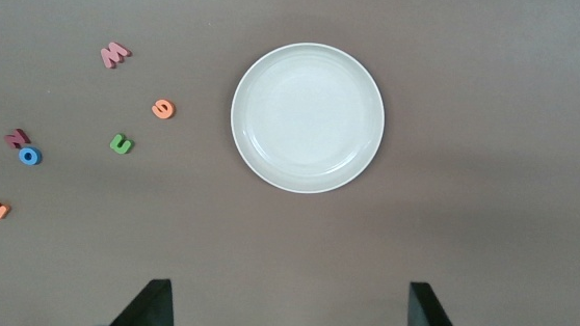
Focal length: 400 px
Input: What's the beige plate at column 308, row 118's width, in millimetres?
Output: roughly 200 millimetres
